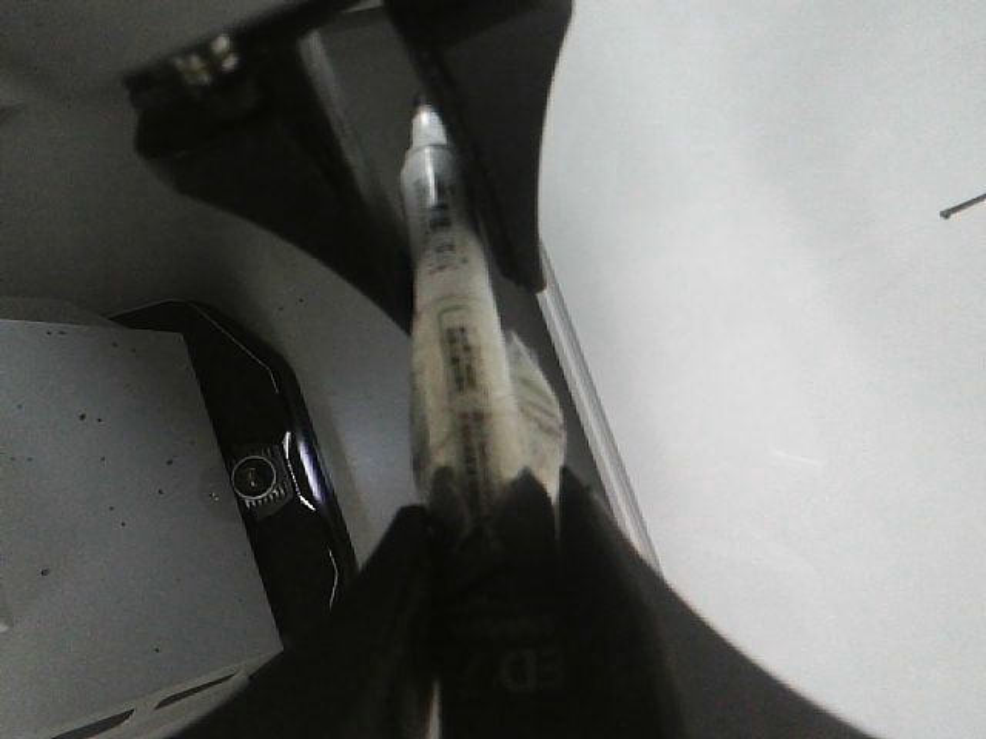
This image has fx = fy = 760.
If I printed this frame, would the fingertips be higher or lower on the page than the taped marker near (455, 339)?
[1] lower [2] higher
[1] lower
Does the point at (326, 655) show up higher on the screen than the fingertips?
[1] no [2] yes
[1] no
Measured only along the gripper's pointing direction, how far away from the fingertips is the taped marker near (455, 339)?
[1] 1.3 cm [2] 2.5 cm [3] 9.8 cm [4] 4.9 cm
[2] 2.5 cm
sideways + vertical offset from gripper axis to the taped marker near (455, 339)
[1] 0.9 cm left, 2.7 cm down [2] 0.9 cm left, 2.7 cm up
[2] 0.9 cm left, 2.7 cm up
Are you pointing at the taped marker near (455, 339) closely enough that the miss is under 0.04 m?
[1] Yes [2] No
[1] Yes
